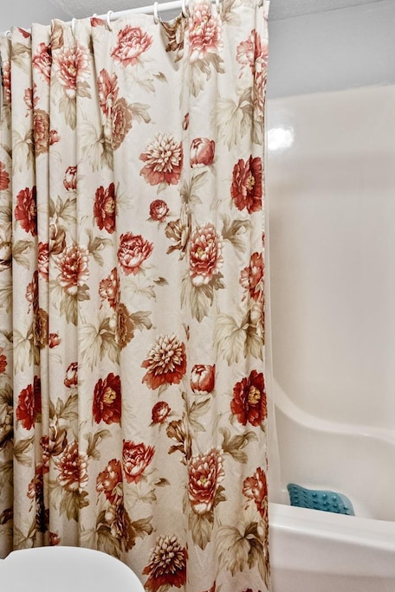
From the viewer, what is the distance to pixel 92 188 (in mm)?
1283

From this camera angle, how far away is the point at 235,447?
4.03ft

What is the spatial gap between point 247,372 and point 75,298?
60cm

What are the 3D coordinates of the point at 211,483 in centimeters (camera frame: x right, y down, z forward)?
(4, 56, 122)

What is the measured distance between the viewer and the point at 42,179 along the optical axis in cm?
129

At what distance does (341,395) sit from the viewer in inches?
76.1

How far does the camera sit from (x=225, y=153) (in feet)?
3.80

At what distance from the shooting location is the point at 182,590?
1348 mm

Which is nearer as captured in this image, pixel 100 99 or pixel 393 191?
pixel 100 99

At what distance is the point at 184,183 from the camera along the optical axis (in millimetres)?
1244

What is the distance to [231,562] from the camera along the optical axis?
1271mm

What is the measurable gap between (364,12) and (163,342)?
5.68ft

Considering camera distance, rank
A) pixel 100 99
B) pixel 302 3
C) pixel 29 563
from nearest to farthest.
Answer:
pixel 29 563 → pixel 100 99 → pixel 302 3

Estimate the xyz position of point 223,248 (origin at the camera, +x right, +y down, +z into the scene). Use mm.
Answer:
(78, -141, 1190)

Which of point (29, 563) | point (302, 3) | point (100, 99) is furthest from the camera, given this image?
point (302, 3)

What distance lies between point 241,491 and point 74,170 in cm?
114

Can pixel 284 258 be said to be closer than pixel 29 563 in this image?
No

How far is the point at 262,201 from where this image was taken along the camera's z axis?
1176 mm

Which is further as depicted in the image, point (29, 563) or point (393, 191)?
point (393, 191)

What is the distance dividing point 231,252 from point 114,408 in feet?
2.11

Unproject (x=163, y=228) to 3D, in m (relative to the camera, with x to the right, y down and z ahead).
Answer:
(-0.11, -0.21, 1.26)

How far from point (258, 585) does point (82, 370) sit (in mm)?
855

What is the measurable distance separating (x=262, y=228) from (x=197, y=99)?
0.42 metres
